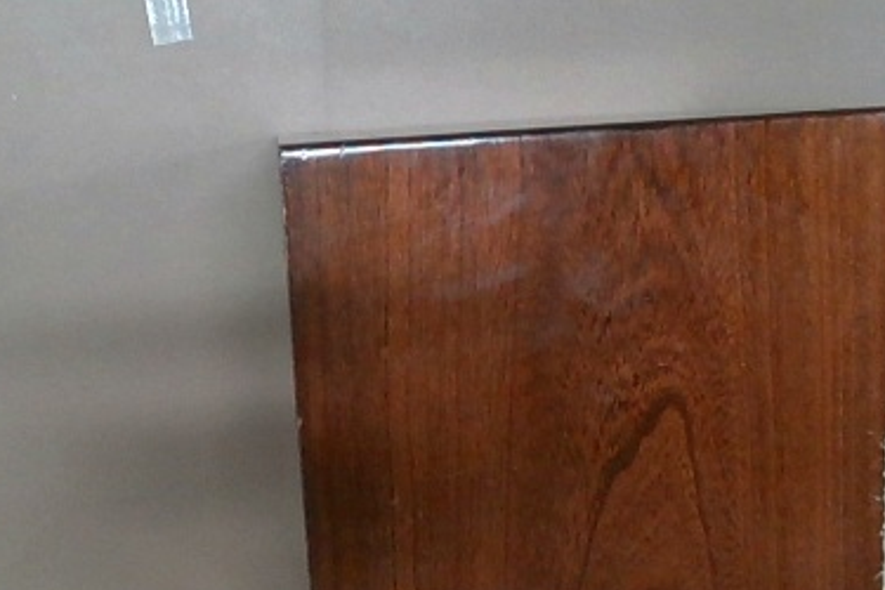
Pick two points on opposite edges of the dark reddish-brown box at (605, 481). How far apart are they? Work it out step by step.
True size ≈ 25.2 cm
Opposite edges: (304, 499), (883, 465)
Apparent size = √((883 − 304)² + (499 − 465)²) = 580 px
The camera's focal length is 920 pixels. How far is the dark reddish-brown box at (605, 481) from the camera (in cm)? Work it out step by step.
Distance = focal length × true size ÷ apparent size = 920 × 25.2 ÷ 580 = 40.0 cm
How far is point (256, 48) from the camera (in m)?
0.553
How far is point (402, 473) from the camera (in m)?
0.381
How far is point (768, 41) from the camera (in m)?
0.570
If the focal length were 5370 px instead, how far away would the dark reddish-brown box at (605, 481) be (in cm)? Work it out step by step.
Distance = focal length × true size ÷ apparent size = 5370 × 25.2 ÷ 580 = 233.3 cm
